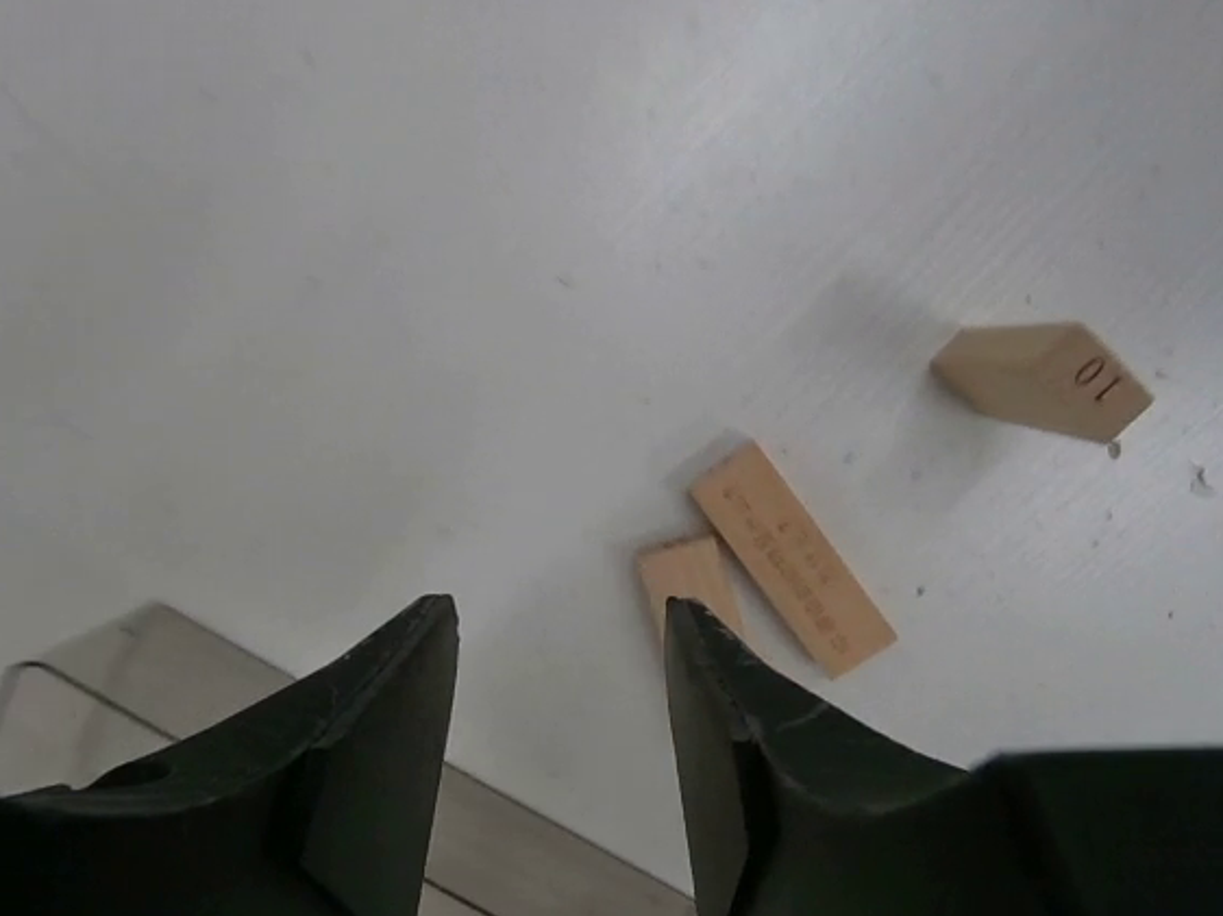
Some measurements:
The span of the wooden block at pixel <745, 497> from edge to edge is 2.4 centimeters.
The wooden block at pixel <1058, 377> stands 7.3 centimeters high.
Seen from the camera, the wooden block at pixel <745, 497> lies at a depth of 25.3 centimeters.
